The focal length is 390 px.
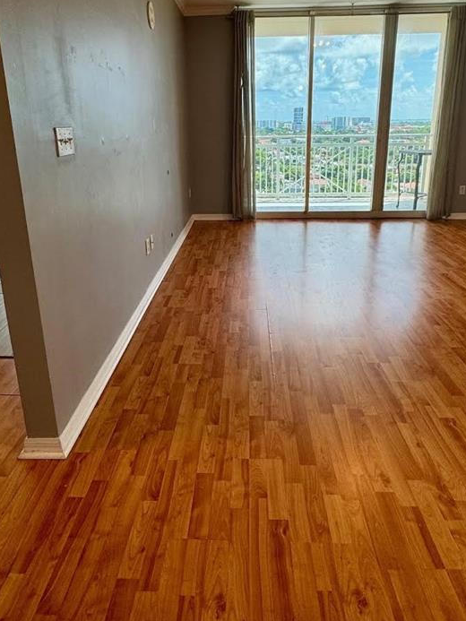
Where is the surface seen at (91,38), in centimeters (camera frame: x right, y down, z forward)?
(-67, -129, 163)

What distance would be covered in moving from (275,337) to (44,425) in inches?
52.4

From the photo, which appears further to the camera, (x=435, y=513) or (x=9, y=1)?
(x=435, y=513)

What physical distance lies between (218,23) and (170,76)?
4.87 ft

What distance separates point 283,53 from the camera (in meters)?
4.43

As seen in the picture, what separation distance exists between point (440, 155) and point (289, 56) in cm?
230

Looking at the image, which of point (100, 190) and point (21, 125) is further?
point (100, 190)

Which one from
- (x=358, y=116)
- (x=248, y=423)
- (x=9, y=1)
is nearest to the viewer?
(x=9, y=1)

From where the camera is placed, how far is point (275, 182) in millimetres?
5354

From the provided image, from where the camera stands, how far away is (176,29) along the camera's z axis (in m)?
3.70

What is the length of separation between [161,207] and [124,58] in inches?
52.0

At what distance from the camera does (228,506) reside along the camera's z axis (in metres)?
1.46

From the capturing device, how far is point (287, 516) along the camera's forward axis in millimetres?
1431

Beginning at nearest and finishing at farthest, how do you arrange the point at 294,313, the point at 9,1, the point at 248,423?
the point at 9,1, the point at 248,423, the point at 294,313

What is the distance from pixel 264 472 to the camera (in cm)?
158

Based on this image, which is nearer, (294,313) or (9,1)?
(9,1)

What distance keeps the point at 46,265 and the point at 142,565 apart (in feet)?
3.26

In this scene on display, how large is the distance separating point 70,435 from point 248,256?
2.52 m

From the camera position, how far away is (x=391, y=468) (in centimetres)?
160

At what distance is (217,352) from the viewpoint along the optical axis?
2.32m

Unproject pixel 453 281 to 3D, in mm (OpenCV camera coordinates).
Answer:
(1802, -284, 3236)

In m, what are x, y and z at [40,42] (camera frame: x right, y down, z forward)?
(-0.69, -0.96, 1.23)

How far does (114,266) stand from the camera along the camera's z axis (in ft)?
7.02
